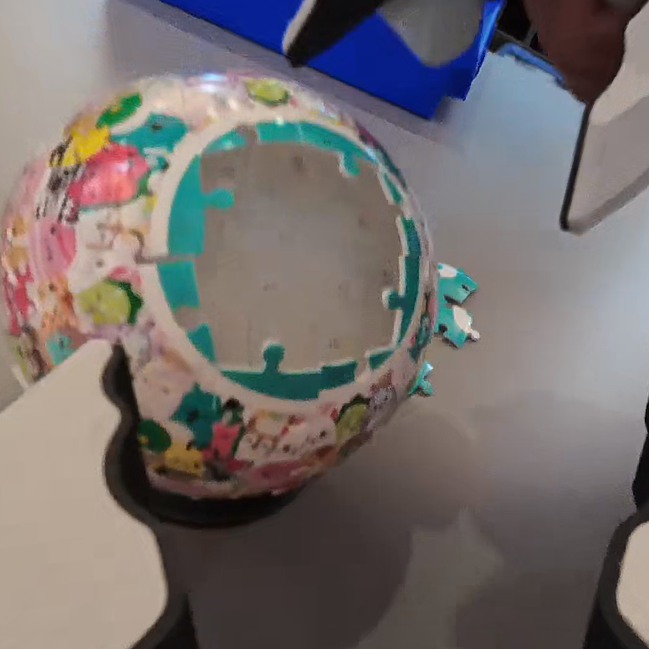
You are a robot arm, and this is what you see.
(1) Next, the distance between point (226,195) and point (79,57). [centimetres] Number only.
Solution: 33.7
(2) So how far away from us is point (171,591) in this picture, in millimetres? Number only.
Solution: 73
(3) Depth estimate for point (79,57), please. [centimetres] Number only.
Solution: 44.9
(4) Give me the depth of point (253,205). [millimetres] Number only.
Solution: 166
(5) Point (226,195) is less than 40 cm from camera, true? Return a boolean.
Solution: true
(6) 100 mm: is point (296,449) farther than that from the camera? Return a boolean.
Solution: true
